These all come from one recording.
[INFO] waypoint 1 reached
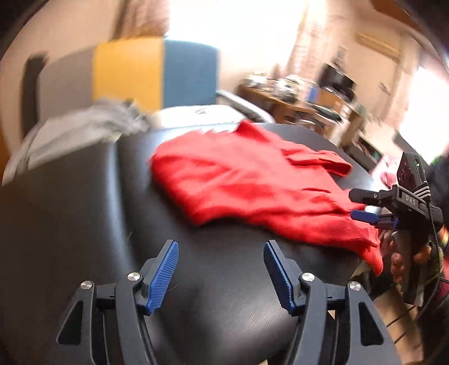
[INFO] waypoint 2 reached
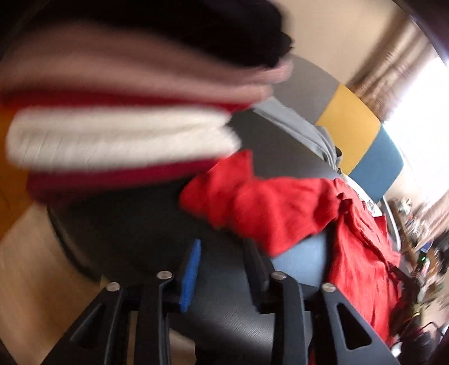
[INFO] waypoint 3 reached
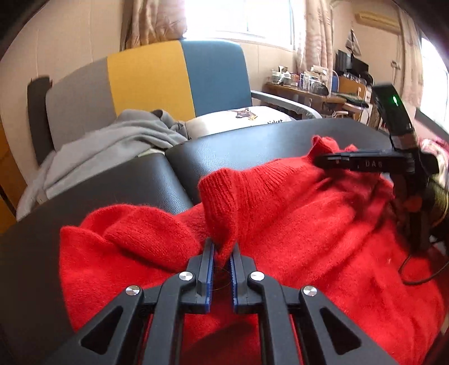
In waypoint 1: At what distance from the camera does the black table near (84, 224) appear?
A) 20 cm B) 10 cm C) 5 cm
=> A) 20 cm
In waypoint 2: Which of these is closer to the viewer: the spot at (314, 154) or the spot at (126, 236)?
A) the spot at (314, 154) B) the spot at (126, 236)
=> B) the spot at (126, 236)
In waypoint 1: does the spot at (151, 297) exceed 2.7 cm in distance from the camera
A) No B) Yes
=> B) Yes
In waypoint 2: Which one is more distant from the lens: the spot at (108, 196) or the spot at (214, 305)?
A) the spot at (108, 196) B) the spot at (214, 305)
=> A) the spot at (108, 196)
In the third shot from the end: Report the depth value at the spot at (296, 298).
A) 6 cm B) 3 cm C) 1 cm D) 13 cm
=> A) 6 cm
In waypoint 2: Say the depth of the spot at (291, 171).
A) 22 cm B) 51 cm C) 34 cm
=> C) 34 cm
